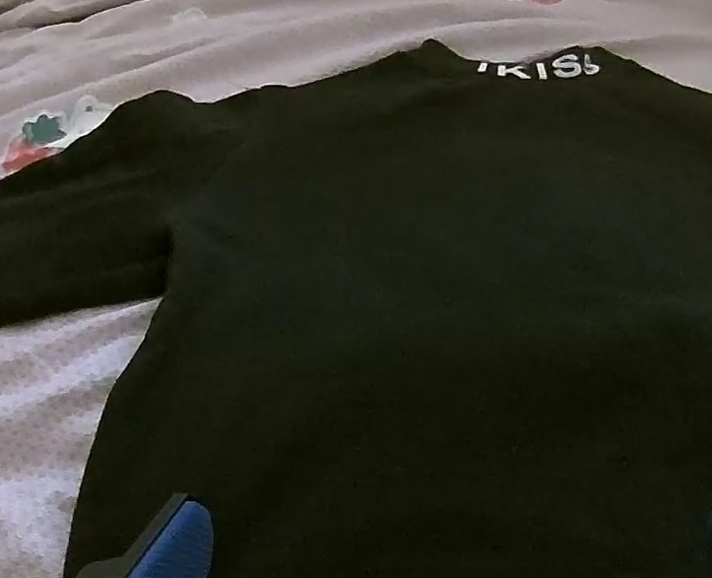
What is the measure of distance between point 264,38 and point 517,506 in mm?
393

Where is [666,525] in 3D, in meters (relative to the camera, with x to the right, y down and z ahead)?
(0.099, 0.077, 0.167)

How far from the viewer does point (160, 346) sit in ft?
0.732

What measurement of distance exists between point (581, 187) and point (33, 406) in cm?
27.7

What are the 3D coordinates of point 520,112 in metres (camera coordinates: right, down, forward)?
(0.098, -0.110, 0.353)

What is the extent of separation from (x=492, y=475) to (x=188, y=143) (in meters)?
0.254

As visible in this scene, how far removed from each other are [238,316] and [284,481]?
7.8 centimetres

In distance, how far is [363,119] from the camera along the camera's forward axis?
0.352 m

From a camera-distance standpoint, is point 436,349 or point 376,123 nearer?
point 436,349

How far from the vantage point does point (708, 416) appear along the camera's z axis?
19.2cm

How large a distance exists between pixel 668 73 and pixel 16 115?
1.639 ft

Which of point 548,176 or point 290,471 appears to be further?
point 548,176

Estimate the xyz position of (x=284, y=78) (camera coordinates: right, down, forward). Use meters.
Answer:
(-0.054, -0.148, 0.409)

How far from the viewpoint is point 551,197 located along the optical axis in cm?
29.2

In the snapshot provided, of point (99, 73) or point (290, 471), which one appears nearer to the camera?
point (290, 471)

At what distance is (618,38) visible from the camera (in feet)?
1.402

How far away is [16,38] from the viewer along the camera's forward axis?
0.520 metres

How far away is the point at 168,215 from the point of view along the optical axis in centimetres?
29.6

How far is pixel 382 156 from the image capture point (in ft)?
1.059

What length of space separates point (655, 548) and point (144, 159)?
0.318 meters

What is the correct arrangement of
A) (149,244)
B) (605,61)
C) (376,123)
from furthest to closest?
(605,61)
(376,123)
(149,244)

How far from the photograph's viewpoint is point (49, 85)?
42.9cm

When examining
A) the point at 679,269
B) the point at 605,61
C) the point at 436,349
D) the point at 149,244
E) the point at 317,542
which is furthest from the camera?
the point at 605,61
